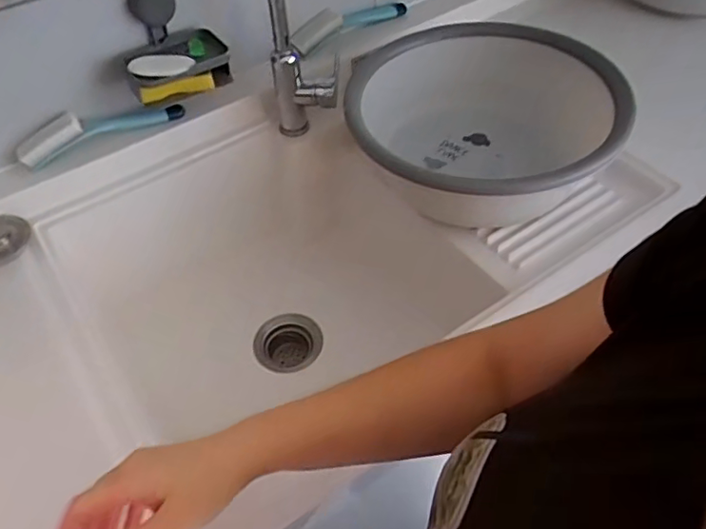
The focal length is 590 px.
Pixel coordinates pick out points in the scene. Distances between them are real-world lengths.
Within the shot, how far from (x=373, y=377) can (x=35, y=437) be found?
0.34m

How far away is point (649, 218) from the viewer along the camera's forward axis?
2.499 feet

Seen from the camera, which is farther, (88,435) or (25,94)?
(25,94)

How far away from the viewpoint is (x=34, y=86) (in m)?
0.80

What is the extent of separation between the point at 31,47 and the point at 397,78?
0.49 m

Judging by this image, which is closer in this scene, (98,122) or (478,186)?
(478,186)

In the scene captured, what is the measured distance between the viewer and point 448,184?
2.261 feet

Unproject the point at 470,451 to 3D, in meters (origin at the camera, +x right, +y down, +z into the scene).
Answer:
(0.068, 0.108, 0.341)

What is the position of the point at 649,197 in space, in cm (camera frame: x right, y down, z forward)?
(39.8, -9.0, 79.4)

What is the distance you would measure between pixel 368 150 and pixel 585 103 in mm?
350

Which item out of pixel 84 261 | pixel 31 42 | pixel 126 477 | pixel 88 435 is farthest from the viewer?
pixel 84 261

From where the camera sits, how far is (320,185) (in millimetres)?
952

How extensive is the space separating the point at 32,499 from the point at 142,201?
0.46 m

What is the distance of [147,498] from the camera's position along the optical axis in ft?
1.38

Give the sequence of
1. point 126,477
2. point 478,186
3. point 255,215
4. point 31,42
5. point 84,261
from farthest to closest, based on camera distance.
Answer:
1. point 255,215
2. point 84,261
3. point 31,42
4. point 478,186
5. point 126,477

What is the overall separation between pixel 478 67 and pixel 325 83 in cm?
22.4

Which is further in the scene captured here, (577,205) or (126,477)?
(577,205)

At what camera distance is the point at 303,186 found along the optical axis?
0.95m

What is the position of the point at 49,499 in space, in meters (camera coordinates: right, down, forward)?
(-0.288, 0.223, 0.562)

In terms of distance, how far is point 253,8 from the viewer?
92.8 cm

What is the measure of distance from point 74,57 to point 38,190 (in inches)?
7.38

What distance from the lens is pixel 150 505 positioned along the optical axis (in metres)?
0.42

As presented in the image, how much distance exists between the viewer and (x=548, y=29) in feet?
2.74
